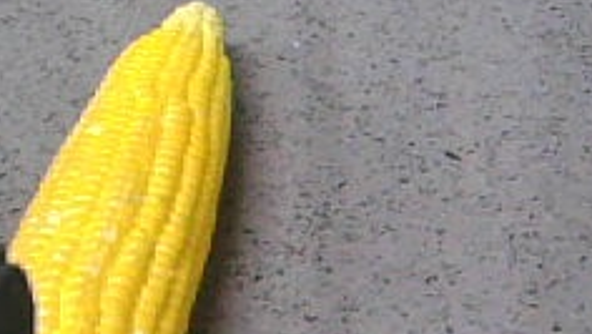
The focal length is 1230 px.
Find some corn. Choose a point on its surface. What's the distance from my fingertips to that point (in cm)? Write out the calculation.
Where the fingertips would meet: at (445, 325), depth ≈ 11.7 cm
Corn: at (111, 242), depth ≈ 31.6 cm
Ahead = object depth - fingertip depth = 31.6 - 11.7 = 19.9 cm
Right of the fingertips ≈ -8.0 cm
Down from the fingertips ≈ 3.3 cm
Distance = √(ahead² + right² + down²) = √(19.9² + (-8.0)² + 3.3²) = 21.7 cm
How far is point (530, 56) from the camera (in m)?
0.451
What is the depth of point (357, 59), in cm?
45.0
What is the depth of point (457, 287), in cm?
36.6
